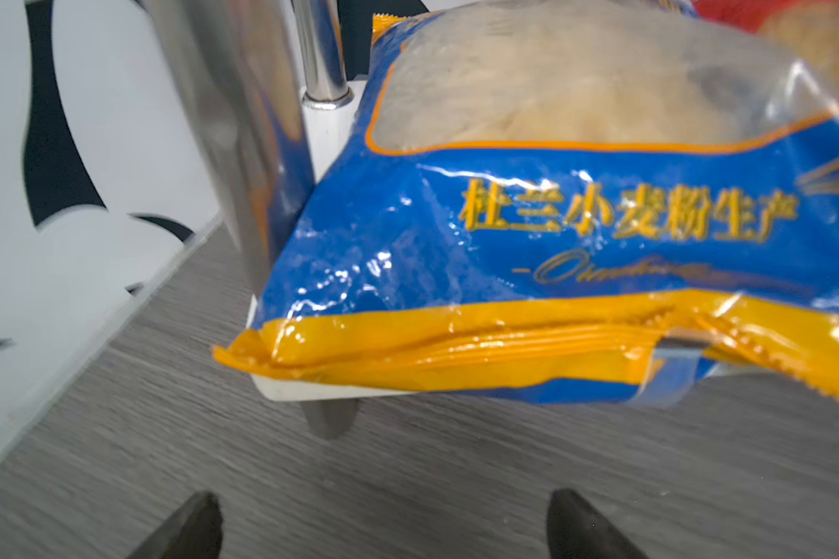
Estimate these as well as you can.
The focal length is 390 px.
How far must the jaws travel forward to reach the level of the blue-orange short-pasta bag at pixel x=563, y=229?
around 22 mm
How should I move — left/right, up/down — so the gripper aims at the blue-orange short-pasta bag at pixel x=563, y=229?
right 42 mm / up 60 mm
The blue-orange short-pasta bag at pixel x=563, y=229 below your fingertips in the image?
no
